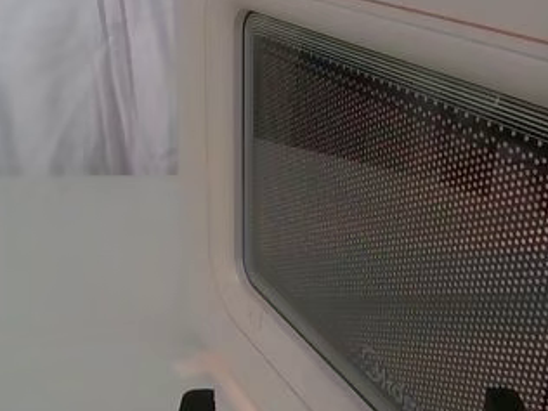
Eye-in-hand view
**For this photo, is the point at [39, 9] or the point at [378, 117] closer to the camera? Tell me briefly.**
The point at [378, 117] is closest.

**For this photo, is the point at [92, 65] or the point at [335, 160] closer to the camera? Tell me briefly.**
The point at [335, 160] is closest.

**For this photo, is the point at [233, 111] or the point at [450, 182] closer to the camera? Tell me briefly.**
The point at [450, 182] is closest.

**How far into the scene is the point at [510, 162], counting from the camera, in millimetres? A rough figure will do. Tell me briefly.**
Its depth is about 174 mm.

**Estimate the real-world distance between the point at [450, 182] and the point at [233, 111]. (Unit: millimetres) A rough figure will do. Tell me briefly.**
125 mm or so.

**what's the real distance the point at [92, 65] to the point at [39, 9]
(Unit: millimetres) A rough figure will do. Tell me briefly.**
Close to 69 mm.

